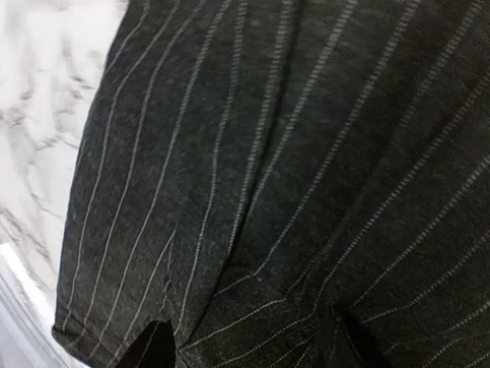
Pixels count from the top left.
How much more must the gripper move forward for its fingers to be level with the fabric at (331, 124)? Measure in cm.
Roughly 1.9 cm ahead of the tips.
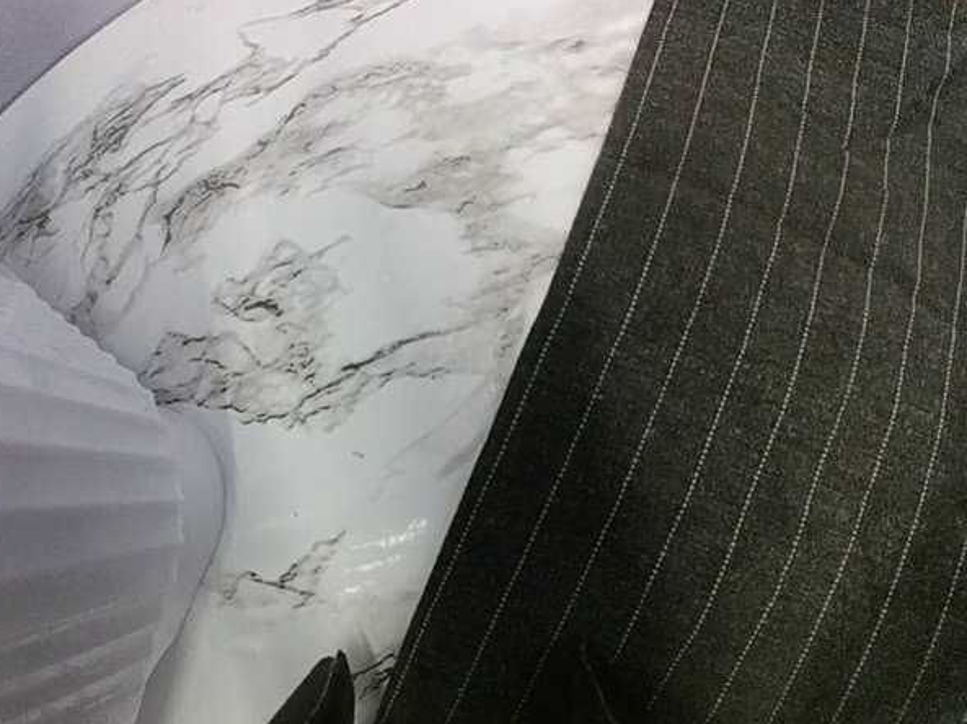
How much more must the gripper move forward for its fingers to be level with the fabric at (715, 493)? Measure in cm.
Roughly 1.6 cm ahead of the tips.
